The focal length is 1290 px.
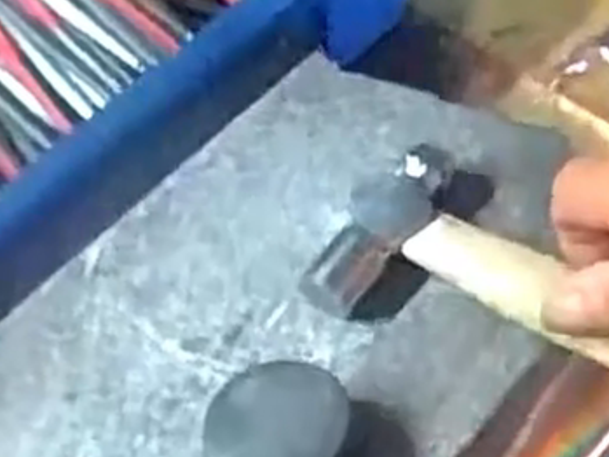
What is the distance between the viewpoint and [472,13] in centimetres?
52.8

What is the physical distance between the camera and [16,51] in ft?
1.521

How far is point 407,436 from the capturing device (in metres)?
0.358

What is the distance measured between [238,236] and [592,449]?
0.146m

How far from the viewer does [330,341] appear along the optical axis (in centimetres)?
38.0

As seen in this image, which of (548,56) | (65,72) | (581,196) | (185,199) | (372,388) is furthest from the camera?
(548,56)

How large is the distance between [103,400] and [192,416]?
25mm

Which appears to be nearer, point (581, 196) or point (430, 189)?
point (581, 196)

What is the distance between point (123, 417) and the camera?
1.227 feet

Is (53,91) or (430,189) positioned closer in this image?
(430,189)

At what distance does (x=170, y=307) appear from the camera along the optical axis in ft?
1.295

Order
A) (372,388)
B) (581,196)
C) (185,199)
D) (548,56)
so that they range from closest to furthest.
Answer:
1. (581,196)
2. (372,388)
3. (185,199)
4. (548,56)

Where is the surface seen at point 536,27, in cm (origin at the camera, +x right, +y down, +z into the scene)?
(9.4, -8.3, 52.1)

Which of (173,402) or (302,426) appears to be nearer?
(302,426)

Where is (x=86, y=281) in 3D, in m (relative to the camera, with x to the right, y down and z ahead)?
(-0.062, 0.016, 0.401)

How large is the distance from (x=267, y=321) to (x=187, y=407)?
3.4cm

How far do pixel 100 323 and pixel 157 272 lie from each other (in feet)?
0.077

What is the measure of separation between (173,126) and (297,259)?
0.237 feet

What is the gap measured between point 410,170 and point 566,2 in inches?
6.94

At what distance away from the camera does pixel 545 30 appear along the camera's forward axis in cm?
52.0

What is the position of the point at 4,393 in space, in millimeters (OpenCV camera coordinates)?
(-81, 45, 382)

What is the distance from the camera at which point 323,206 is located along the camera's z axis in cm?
40.9

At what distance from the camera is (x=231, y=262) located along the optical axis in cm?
40.3
